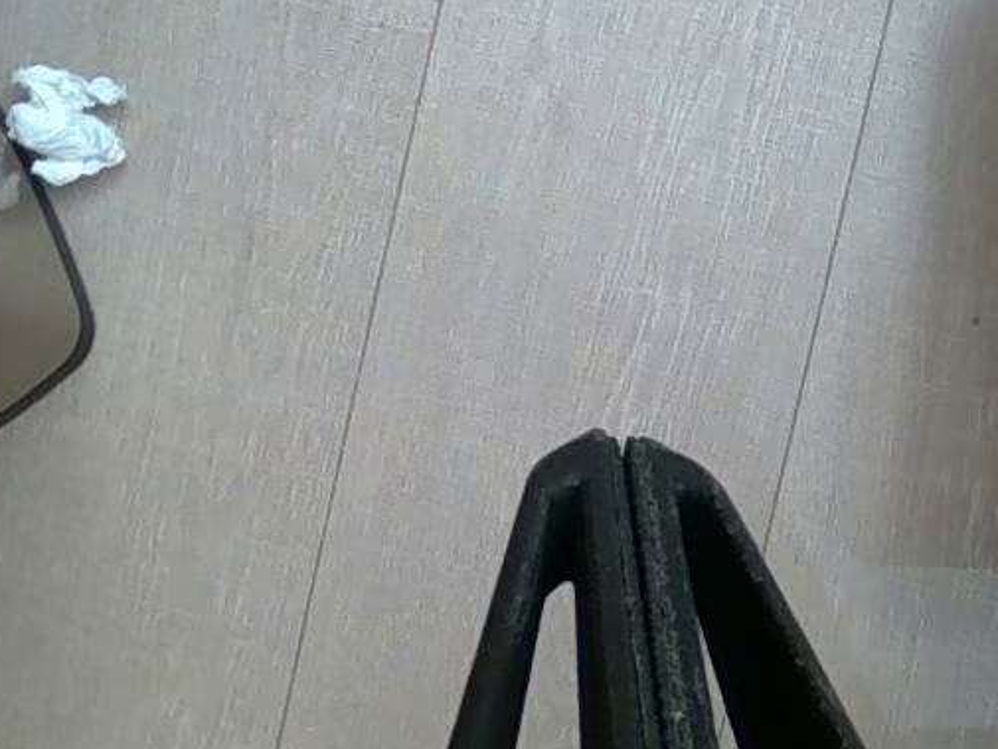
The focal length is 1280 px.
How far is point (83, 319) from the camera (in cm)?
64.2
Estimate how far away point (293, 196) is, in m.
0.654
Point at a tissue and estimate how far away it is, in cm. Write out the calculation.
Pixel: (56, 127)
Opposite edges: (66, 72), (66, 182)
Size in the image = 182 - 72 = 110 px
Real size ≈ 5.5 cm
Distance from the camera = focal length · real size / size in the image = 1280 · 5.5 / 110 = 64.0 cm
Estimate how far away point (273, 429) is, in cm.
66.0
